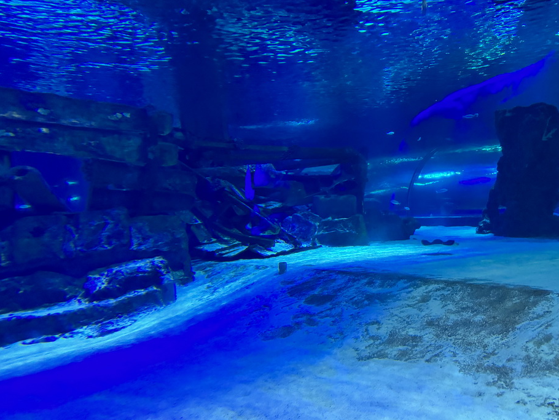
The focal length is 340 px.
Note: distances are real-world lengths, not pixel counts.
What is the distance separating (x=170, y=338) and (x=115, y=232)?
326 cm

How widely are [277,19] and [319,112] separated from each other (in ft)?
31.1

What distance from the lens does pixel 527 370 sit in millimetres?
2871

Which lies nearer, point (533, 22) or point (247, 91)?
point (533, 22)

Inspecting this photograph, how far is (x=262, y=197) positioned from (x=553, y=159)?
977cm

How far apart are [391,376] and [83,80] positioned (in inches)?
608

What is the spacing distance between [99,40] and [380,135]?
18.3 m

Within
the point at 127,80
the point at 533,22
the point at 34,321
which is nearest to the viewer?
the point at 34,321

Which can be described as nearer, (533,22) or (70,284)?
(70,284)

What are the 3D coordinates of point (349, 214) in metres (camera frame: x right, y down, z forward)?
(2.58, 0.19, 12.72)

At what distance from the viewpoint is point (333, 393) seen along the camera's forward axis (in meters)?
3.07

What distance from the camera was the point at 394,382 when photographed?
10.3ft

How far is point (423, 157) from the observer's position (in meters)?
28.4

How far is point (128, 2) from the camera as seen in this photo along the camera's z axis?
26.8 feet

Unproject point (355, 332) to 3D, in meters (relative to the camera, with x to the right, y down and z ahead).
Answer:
(0.92, 1.48, 4.13)

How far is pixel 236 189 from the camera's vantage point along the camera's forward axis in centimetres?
1080

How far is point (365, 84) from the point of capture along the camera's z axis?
14.9m

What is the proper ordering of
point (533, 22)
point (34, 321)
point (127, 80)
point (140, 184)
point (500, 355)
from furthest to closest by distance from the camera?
point (127, 80), point (533, 22), point (140, 184), point (34, 321), point (500, 355)

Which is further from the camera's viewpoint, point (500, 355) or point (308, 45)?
point (308, 45)

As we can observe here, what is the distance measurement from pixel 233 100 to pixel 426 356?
14.2 m

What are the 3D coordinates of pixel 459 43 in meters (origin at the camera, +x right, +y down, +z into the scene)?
(6.05, -5.59, 11.75)

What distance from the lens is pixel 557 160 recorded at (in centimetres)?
1140

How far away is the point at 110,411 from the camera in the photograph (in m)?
2.99
